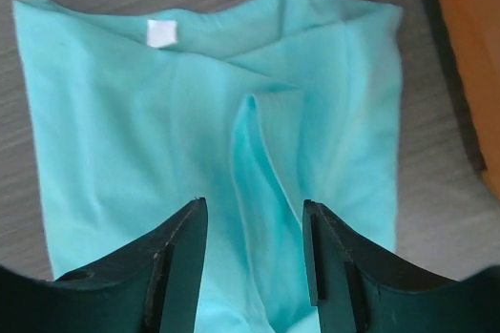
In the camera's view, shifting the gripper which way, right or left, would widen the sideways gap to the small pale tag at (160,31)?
right

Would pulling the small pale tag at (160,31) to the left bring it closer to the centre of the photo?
no

